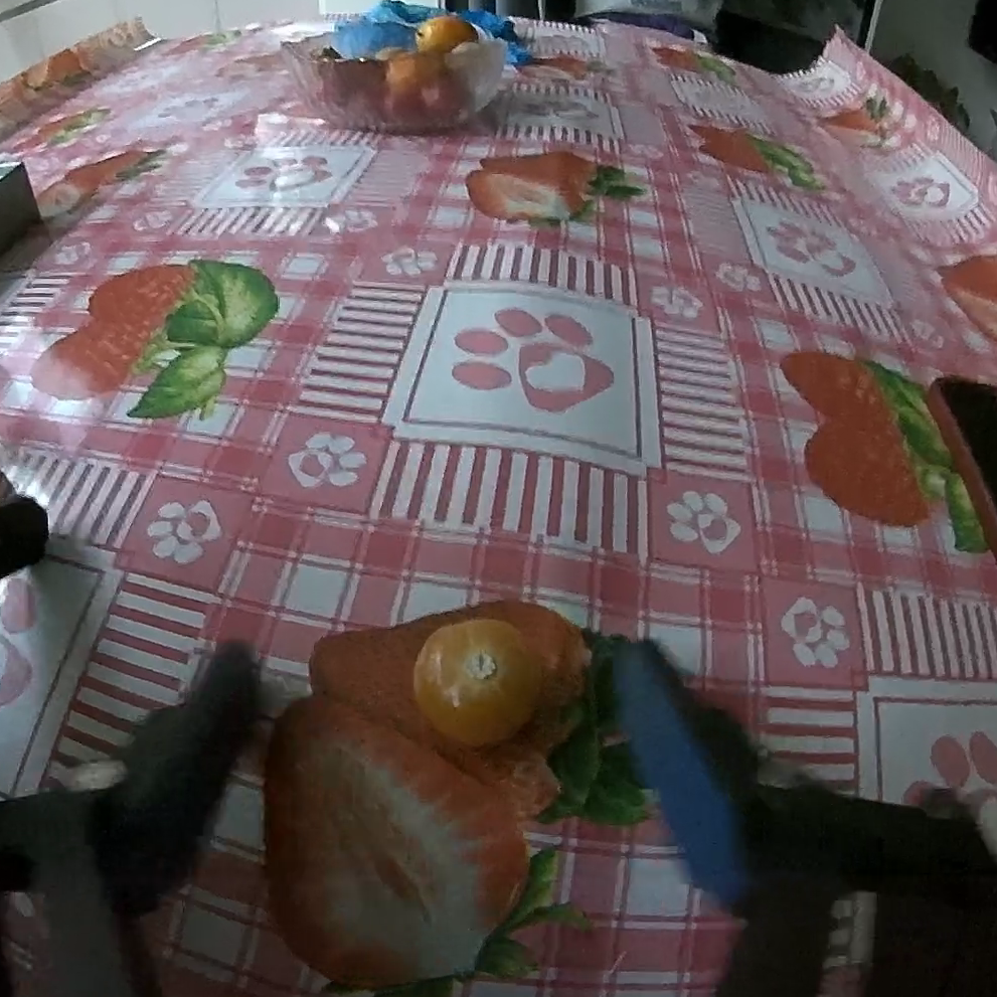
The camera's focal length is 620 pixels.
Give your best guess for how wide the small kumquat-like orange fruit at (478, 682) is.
About 2.0 centimetres.

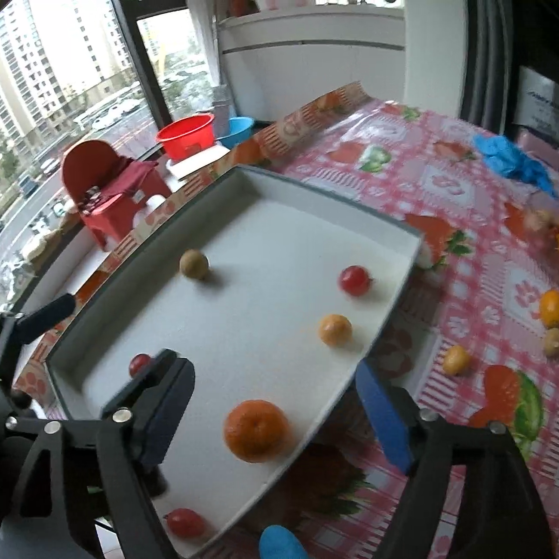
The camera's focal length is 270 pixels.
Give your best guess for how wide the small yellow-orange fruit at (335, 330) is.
About 2.1 centimetres.

